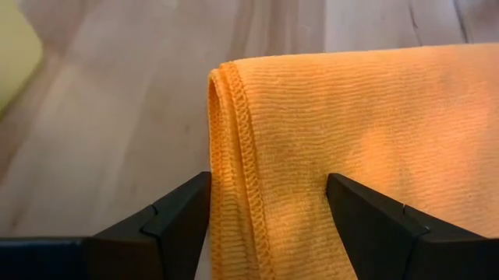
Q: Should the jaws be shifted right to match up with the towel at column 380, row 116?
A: Yep.
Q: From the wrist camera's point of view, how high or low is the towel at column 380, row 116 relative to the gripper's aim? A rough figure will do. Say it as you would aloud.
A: Up one inch.
